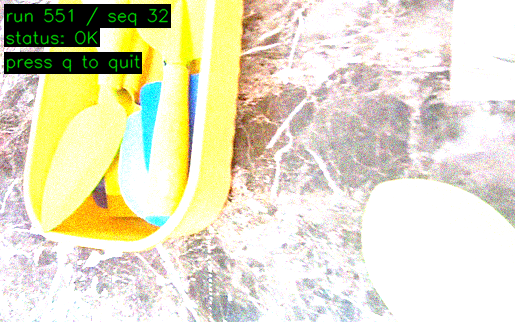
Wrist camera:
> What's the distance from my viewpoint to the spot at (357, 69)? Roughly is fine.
about 9 inches
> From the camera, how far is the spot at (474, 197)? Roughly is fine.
about 7 inches
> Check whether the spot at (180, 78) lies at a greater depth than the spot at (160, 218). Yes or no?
yes
